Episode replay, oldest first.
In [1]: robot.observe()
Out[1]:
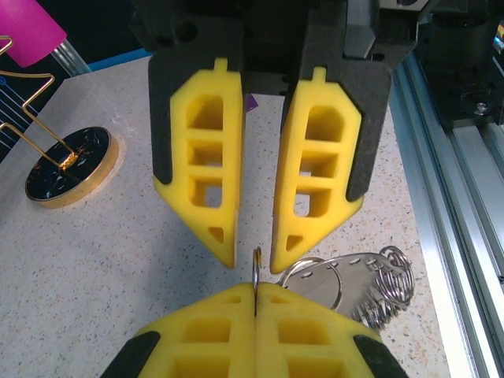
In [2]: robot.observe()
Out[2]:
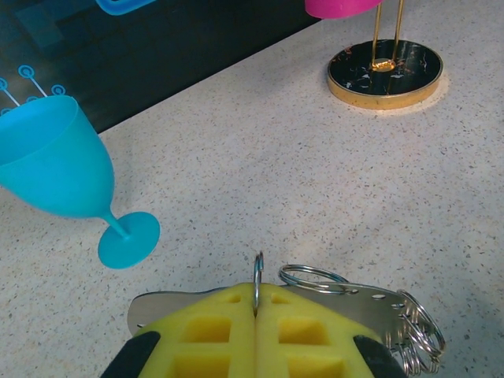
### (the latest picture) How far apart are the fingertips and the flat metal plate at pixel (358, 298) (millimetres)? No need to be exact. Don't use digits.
thirty-six millimetres

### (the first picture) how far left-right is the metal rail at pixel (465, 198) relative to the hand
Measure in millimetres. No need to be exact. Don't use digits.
right by one hundred eighty-seven millimetres

